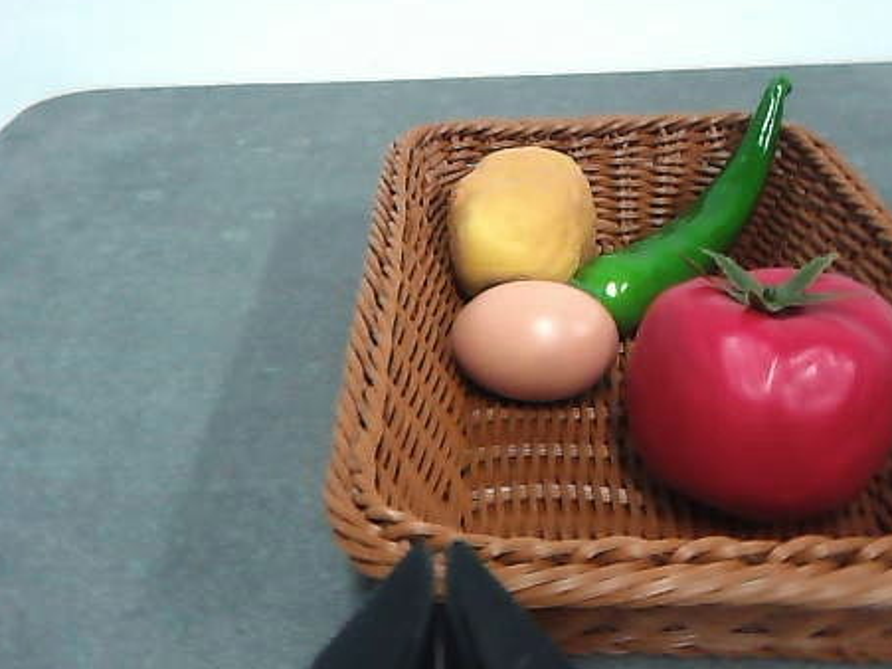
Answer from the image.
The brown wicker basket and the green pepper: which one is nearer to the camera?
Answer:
The brown wicker basket.
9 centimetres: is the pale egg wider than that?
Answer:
No.
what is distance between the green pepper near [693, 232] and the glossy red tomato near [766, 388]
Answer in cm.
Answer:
About 15 centimetres.
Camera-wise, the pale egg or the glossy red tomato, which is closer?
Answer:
The glossy red tomato.
